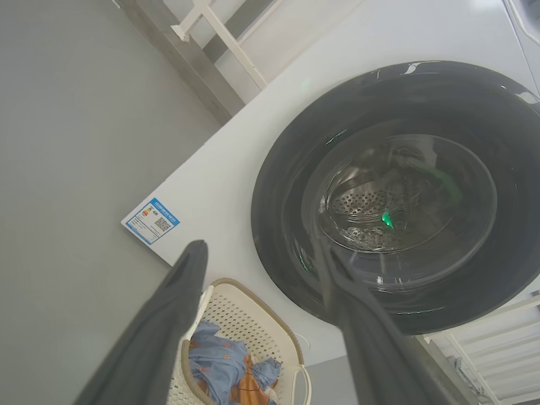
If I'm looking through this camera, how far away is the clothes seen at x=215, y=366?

478 millimeters

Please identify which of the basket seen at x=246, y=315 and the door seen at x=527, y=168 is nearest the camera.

the door

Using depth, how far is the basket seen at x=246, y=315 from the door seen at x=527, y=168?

534 millimeters

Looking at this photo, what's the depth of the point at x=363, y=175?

459 millimeters

